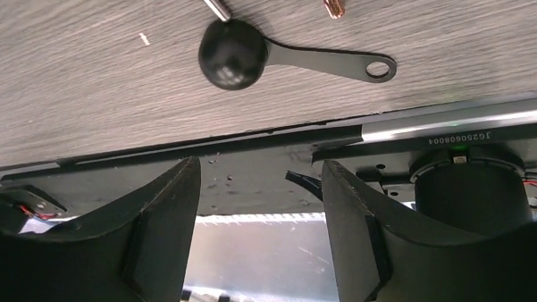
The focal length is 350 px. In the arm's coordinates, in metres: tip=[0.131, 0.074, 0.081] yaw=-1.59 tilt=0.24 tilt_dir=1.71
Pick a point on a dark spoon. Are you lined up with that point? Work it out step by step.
Dark spoon: pixel (235, 53)
Spot straight below the gripper: (291, 56)
Offset right in the image ≈ -0.025 m
Offset up in the image ≈ 0.012 m
Image right, in the arm's axes = (cos(yaw), sin(yaw)) = (cos(-1.59), sin(-1.59)) = (-0.019, -1.000)
Image up, in the arm's axes = (-sin(yaw), cos(yaw)) = (1.000, -0.019)
Move = offset right × image right + offset up × image up = -0.025 × (-0.019, -1.000) + 0.012 × (1.000, -0.019) = (0.012, 0.025) m
Goal = tip + move = (0.131, 0.074) + (0.012, 0.025) = (0.143, 0.099) m
Length of the move = √(0.012² + 0.025²) = 0.028 m
Lined up (within 0.02 m)? 0.028 ≥ 0.02, so no
